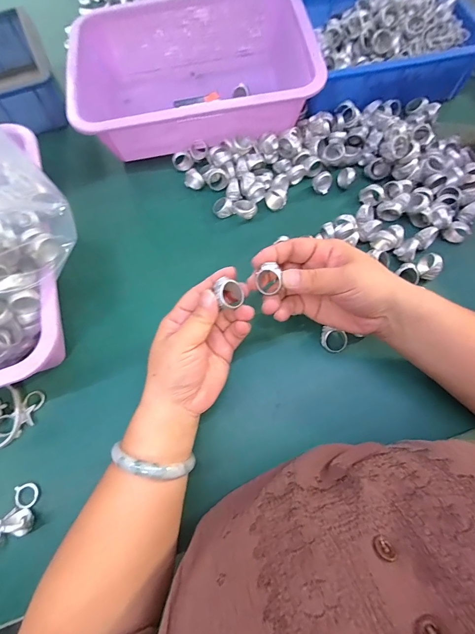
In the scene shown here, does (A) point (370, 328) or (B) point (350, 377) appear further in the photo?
(B) point (350, 377)

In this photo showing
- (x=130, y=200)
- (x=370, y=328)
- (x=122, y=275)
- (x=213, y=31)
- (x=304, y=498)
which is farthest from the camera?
(x=213, y=31)

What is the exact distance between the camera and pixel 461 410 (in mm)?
298

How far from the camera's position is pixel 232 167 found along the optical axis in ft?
1.308

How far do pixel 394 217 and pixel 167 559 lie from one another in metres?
0.417

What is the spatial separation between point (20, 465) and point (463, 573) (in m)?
0.349

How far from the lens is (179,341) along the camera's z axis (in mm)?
250

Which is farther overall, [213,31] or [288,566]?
[213,31]

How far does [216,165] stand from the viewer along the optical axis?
1.351ft

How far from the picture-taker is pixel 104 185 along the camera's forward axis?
0.429 m

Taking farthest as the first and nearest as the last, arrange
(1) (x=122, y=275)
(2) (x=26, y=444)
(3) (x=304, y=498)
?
(1) (x=122, y=275) → (2) (x=26, y=444) → (3) (x=304, y=498)

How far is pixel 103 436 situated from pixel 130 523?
11.6cm

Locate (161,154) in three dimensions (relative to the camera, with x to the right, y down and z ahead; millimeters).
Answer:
(-100, -216, 419)

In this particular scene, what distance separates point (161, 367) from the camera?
0.252m

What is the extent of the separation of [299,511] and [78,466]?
0.229 metres

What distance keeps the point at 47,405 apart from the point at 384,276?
346 millimetres

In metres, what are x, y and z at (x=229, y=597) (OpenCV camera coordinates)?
(-0.004, 0.151, 0.170)

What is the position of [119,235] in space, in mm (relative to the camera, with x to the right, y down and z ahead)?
(-151, -104, 406)

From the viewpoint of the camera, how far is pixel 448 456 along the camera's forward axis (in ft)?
0.693

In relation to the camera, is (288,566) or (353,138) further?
(353,138)

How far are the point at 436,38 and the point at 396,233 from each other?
0.288 meters

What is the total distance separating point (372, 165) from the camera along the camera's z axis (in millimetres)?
406

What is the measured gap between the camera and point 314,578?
0.534 feet
